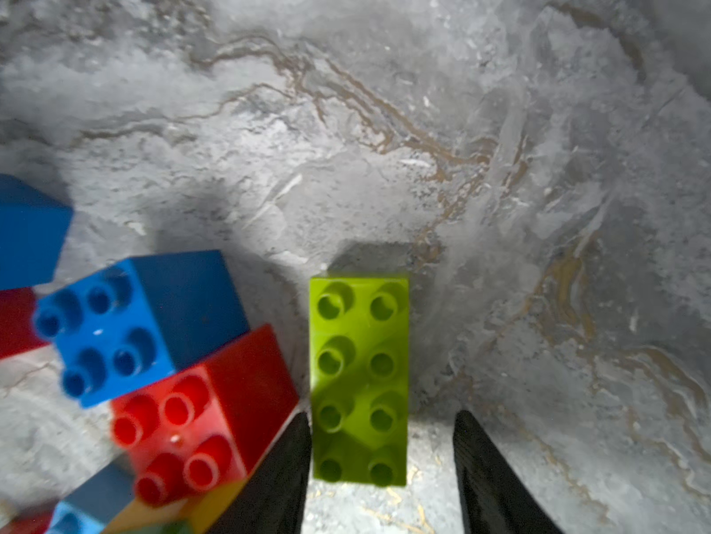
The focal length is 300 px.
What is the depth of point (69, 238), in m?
0.12
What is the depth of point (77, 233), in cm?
12.2
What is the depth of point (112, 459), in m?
0.13
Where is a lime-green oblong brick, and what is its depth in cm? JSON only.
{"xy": [358, 370], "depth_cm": 9.2}
